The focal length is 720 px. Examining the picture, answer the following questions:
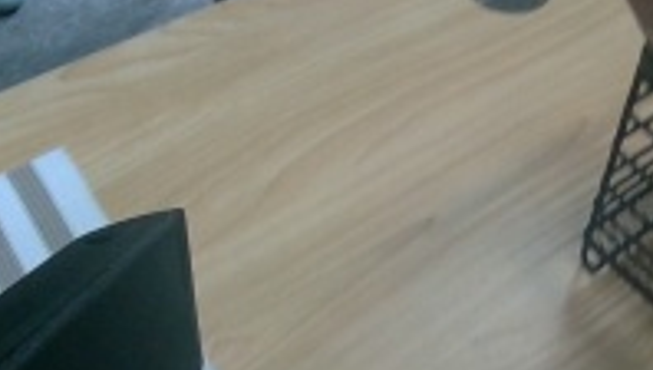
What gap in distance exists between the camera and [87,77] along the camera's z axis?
39.0 cm

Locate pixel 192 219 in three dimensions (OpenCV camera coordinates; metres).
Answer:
(-0.056, 0.015, 0.326)

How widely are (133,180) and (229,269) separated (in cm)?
6.9

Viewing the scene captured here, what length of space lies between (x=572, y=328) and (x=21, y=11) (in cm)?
137.6

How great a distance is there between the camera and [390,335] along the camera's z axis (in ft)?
0.917

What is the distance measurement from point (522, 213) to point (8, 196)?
22.6 centimetres

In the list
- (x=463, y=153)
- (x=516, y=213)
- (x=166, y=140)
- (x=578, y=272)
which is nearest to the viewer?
(x=578, y=272)

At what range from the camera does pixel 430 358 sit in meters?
0.271

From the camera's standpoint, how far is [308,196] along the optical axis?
327mm

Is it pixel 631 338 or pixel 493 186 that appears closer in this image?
pixel 631 338

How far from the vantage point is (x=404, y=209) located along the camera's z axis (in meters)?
0.317

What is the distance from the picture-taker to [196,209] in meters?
0.329

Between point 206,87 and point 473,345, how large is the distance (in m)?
0.192

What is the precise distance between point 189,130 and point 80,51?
1.072 meters

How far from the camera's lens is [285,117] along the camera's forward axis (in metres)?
0.360

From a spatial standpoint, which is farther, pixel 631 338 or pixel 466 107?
pixel 466 107

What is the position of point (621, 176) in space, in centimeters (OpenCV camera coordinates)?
(13.5, -0.4, 31.1)

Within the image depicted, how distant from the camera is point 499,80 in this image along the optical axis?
0.362 metres

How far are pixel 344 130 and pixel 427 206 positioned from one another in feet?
0.200

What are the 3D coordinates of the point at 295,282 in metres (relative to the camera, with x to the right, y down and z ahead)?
(-0.012, 0.040, 0.300)

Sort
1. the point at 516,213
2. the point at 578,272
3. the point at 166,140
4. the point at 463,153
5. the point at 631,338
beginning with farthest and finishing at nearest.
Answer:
the point at 166,140, the point at 463,153, the point at 516,213, the point at 578,272, the point at 631,338

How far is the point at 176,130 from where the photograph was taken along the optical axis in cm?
36.2
